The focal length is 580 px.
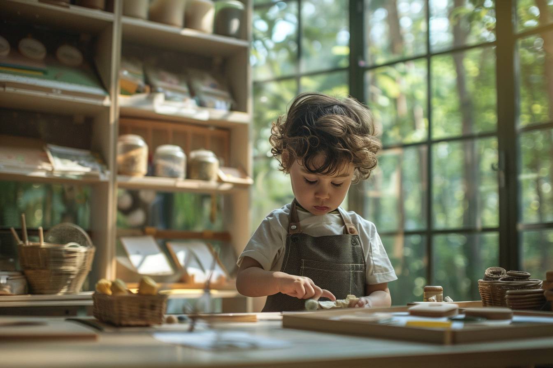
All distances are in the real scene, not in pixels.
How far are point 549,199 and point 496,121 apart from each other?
40 centimetres

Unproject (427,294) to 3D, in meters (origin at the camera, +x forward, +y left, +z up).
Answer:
(1.33, -0.35, -0.25)

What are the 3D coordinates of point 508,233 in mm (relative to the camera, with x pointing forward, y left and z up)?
(2406, -965, -206)

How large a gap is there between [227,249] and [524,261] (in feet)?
4.58

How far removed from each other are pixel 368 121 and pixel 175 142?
1411mm

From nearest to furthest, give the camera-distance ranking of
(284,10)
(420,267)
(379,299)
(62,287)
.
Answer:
(379,299), (62,287), (420,267), (284,10)

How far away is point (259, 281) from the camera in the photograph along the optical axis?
4.70 feet

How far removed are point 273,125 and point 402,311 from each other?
99cm

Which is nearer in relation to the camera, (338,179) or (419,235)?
(338,179)

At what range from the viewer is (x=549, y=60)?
234 centimetres

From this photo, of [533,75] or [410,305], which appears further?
[533,75]

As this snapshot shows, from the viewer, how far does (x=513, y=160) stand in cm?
241

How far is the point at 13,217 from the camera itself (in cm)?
254

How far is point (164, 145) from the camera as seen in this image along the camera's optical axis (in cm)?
288

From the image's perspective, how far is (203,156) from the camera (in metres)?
2.74

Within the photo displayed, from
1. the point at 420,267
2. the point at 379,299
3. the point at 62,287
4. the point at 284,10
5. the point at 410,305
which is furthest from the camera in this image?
the point at 284,10

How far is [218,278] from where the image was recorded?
8.73 feet

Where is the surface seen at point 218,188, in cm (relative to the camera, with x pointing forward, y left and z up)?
(276, 28, -2)

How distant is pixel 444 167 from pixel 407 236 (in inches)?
14.6

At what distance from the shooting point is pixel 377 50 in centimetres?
294

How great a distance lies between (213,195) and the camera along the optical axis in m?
3.05

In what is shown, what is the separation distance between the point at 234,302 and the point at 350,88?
122cm

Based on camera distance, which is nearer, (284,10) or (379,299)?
(379,299)
